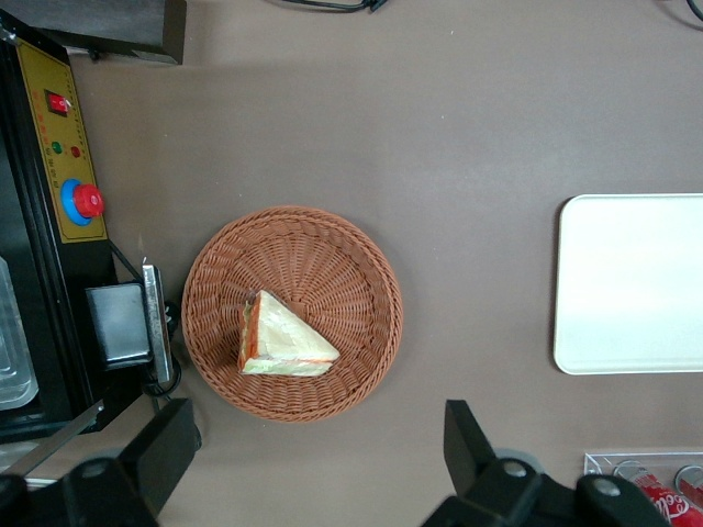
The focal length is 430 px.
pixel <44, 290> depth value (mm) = 468
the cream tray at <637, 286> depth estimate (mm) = 623
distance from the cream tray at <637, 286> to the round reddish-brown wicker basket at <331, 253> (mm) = 452
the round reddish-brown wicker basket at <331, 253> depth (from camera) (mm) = 590
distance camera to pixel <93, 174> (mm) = 569
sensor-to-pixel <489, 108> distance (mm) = 588
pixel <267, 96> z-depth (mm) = 578
